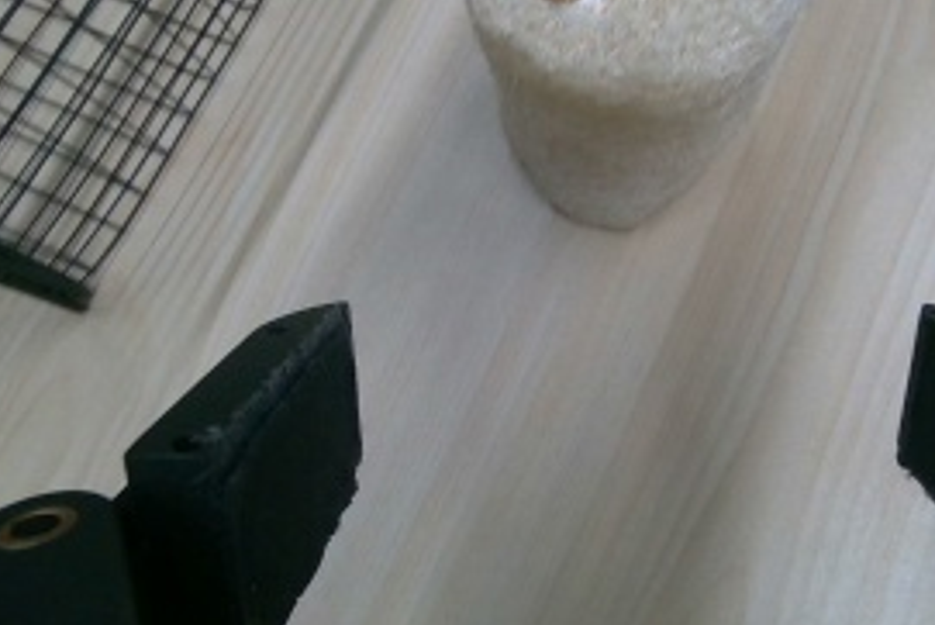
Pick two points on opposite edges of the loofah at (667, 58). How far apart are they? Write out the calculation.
True span ~ 5.2 cm
Edge pixels: (488, 58), (774, 58)
Apparent span = 774 - 488 = 286 px
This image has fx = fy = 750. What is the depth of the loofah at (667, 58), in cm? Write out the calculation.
Depth = focal length * true span / apparent span = 750 * 5.2 / 286 = 13.6 cm
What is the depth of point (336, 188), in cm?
20.8
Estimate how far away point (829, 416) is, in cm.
18.1
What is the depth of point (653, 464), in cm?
18.3
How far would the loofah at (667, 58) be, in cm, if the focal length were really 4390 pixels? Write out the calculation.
Depth = focal length * true span / apparent span = 4390 * 5.2 / 286 = 79.8 cm
